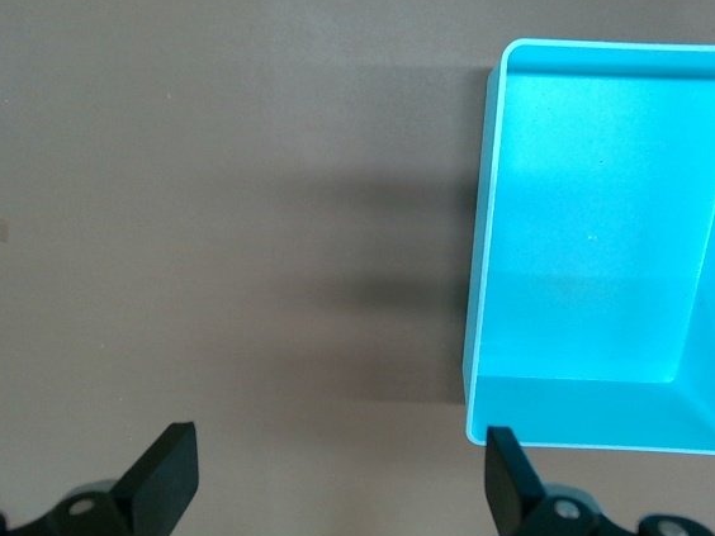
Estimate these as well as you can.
Let me know the depth of the surface at (x=640, y=534). Answer in a sentence.
The surface at (x=640, y=534) appears at a camera distance of 9.6 centimeters.
Find the depth of the surface at (x=287, y=252). Answer in a sentence.
Relative to the camera, the surface at (x=287, y=252) sits at a depth of 48.4 centimeters.
how far away is the surface at (x=123, y=347) from the camera in this shot
Answer in a sentence.
From where the picture was taken, the surface at (x=123, y=347) is about 52.8 centimeters away.
Depth of the surface at (x=620, y=466) from the viewer? Answer in a sentence.
The camera is separated from the surface at (x=620, y=466) by 53.2 centimeters.
ok so the surface at (x=524, y=6) and the surface at (x=710, y=489), which one is further away from the camera in this shot
Answer in a sentence.
Between the surface at (x=524, y=6) and the surface at (x=710, y=489), the object deeper in the scene is the surface at (x=710, y=489).
